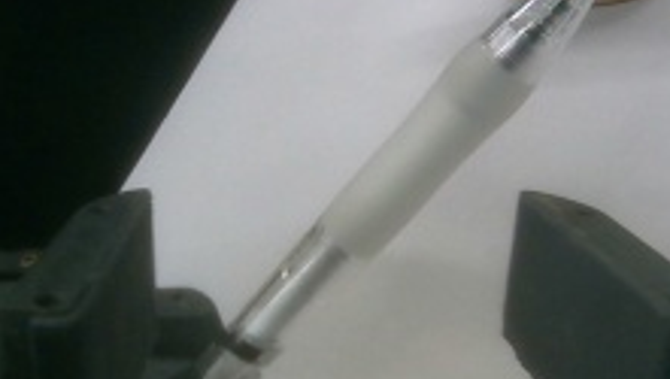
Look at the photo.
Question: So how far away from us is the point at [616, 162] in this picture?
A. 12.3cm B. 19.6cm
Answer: B

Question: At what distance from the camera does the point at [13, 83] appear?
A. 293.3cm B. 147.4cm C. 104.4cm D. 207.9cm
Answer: C

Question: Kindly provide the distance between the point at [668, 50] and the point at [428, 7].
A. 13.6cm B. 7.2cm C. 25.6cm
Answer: A

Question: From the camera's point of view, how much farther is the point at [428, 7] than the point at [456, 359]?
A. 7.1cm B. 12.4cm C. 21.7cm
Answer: B

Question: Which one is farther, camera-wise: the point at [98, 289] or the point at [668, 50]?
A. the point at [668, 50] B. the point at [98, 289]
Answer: A

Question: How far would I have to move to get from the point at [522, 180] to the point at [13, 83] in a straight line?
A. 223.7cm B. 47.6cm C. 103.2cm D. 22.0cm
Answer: C

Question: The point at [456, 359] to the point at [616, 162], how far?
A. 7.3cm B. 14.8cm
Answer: A

